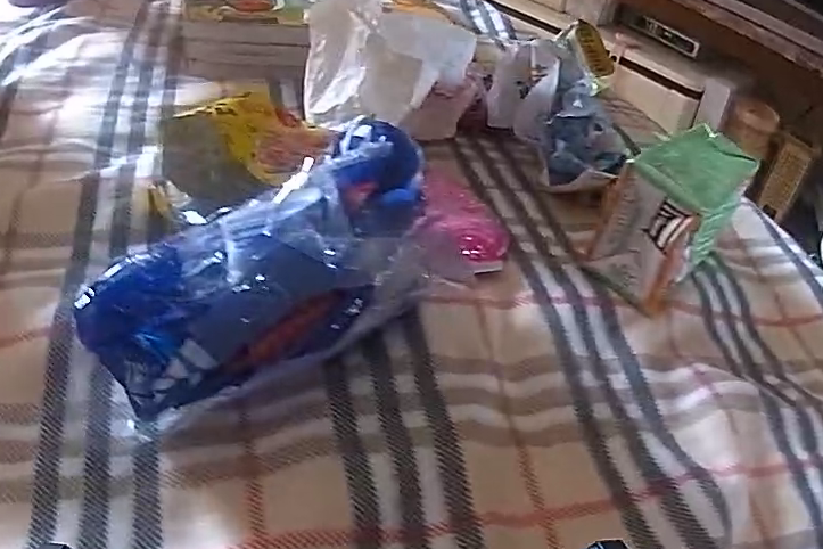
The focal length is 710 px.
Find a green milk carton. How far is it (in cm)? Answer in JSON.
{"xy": [673, 216], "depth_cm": 21.1}
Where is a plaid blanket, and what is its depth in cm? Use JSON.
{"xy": [360, 524], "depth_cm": 16.3}
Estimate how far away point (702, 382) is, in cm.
21.5
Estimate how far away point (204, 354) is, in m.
0.161
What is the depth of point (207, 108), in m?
0.212
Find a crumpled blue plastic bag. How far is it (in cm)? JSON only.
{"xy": [252, 285], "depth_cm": 16.0}
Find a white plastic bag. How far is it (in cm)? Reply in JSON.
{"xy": [383, 63], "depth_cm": 24.7}
